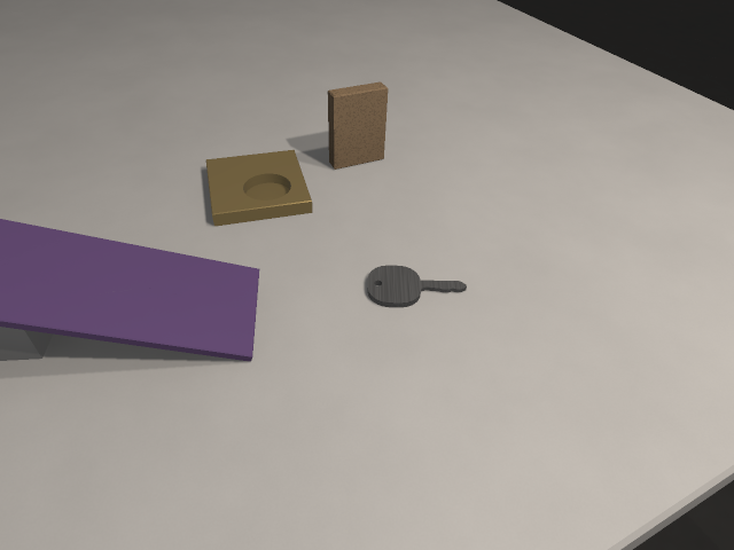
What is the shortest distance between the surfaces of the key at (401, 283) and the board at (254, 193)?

6 cm

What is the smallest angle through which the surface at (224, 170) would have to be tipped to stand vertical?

90°

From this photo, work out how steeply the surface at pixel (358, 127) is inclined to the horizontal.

90°

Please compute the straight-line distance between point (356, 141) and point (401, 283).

12 cm

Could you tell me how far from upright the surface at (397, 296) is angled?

90°

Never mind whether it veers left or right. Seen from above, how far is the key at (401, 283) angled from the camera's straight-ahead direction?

88°

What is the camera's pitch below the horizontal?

43°

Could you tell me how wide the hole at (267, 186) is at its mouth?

3 cm

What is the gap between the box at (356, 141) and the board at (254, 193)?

2 cm

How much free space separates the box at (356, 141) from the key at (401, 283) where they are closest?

10 cm

